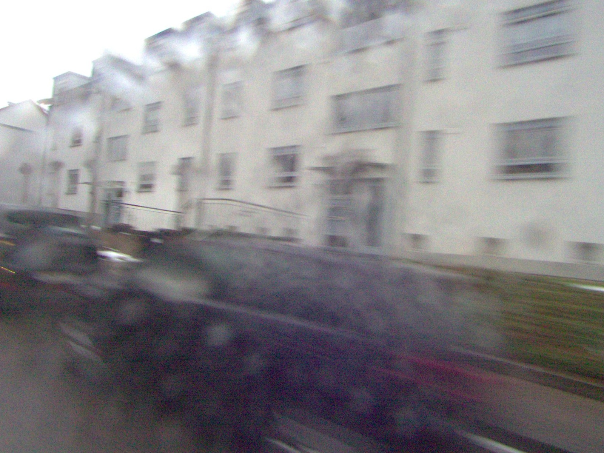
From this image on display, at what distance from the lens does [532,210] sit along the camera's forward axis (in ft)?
28.6

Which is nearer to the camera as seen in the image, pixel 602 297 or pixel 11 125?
pixel 602 297

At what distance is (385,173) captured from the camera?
1098cm

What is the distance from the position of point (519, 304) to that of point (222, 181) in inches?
481

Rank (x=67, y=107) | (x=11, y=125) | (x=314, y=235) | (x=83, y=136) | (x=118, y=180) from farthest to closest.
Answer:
(x=11, y=125) > (x=67, y=107) > (x=83, y=136) > (x=118, y=180) > (x=314, y=235)

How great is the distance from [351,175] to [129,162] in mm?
15897

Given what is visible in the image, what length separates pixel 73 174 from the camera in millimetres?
22689

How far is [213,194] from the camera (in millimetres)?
15150

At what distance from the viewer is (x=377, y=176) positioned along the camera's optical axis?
11.1 meters

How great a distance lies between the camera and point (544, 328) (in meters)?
4.61

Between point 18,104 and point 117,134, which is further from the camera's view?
point 18,104

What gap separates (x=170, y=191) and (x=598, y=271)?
1539 centimetres

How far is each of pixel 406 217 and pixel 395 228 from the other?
1.42 feet

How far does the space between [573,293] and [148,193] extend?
17.1m

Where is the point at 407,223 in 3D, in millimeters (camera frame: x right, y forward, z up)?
(2984, 10454, 74)

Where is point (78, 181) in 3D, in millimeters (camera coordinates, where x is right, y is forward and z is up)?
(-12859, 21742, 2492)

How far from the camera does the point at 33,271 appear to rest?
5.03 metres

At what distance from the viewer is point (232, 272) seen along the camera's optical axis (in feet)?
8.81

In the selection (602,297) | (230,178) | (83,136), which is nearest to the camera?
(602,297)

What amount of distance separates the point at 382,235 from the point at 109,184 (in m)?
15.6

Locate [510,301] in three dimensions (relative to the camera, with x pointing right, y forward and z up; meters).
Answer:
(2.90, 5.11, -1.00)

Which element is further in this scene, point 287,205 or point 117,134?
point 117,134

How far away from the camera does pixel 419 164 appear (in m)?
10.3
